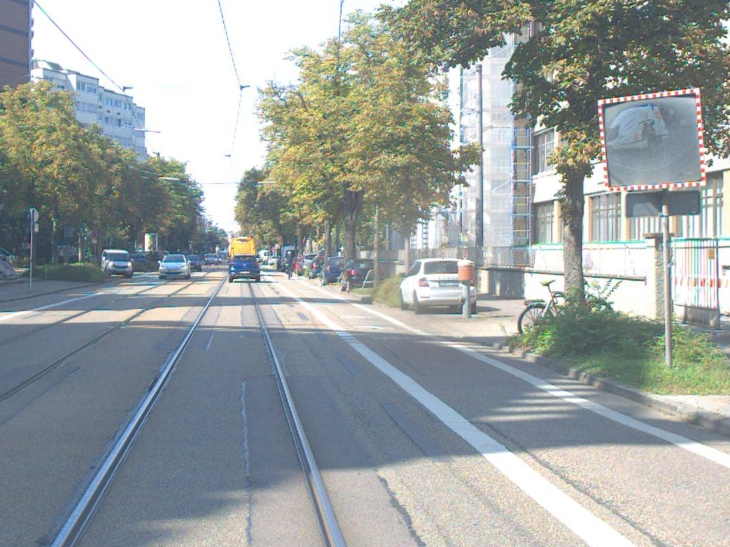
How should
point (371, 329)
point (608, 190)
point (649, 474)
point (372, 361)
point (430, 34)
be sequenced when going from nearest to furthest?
point (649, 474)
point (608, 190)
point (372, 361)
point (430, 34)
point (371, 329)

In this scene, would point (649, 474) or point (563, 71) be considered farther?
point (563, 71)

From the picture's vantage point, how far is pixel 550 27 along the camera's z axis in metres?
17.9

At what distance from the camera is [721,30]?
17.8 m

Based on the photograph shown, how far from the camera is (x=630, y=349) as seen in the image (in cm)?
1609

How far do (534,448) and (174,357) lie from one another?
27.4 feet

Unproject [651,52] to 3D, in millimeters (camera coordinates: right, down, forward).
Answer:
(4228, -3114, 16952)

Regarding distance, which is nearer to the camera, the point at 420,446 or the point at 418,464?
the point at 418,464

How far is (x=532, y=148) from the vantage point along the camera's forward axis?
7265 cm

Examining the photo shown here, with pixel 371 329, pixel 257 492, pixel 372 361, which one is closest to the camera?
pixel 257 492

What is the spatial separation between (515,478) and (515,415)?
126 inches

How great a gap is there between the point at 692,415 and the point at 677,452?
8.13ft

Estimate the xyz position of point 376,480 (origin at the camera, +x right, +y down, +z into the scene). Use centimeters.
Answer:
(8, 135, 782)

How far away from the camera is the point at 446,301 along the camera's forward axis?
101 feet

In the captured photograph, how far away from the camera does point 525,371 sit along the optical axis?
15638 millimetres

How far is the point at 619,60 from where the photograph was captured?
19040 millimetres

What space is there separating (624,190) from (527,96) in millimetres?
7102

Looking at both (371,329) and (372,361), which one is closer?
(372,361)

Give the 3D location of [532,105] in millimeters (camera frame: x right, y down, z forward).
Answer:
(2926, -2808, 20002)

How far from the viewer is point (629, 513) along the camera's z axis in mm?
6988

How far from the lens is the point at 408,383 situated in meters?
13.6

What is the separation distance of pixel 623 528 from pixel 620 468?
5.77 feet

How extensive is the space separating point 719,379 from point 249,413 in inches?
235
